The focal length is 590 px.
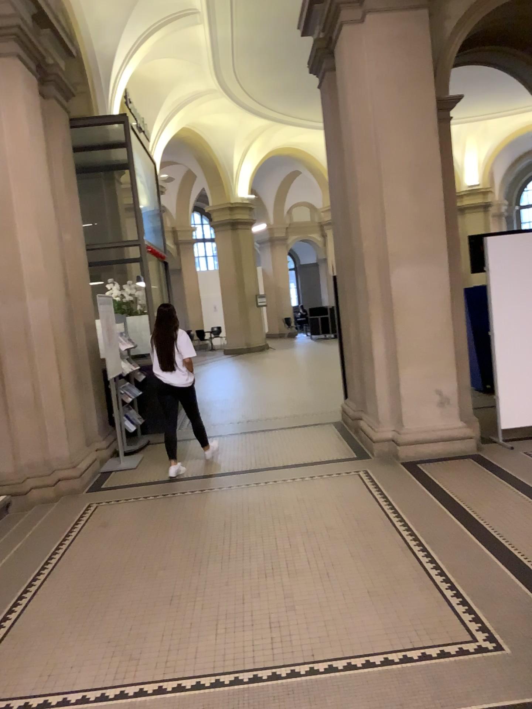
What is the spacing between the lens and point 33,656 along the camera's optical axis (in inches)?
110

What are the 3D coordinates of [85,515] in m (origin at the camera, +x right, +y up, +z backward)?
(-1.44, -1.29, -4.71)

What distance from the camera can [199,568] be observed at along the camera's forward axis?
11.7ft

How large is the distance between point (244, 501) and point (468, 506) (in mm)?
1663

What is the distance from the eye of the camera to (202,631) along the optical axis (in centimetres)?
287

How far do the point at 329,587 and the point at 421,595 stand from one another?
477mm

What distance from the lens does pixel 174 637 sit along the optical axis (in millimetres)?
2844

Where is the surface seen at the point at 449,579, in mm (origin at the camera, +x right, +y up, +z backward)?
(953, -1187, -3107)

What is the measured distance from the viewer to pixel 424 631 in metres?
2.68

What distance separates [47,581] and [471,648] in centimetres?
245

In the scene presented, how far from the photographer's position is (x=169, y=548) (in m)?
3.90

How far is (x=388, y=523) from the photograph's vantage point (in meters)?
3.93

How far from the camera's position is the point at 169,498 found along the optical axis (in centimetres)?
488

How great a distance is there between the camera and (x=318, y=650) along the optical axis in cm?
262

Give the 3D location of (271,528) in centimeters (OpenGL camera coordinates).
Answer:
(3, -120, -403)
